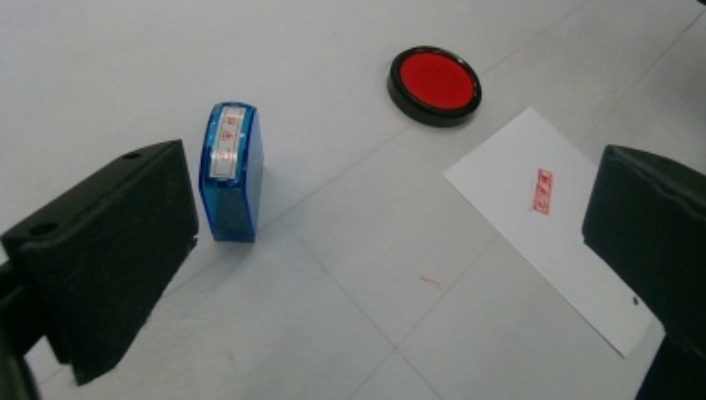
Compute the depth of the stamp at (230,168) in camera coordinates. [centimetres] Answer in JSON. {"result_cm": 16.6}
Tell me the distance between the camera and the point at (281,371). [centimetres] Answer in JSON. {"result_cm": 18.2}
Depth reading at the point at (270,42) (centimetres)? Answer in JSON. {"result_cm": 28.4}
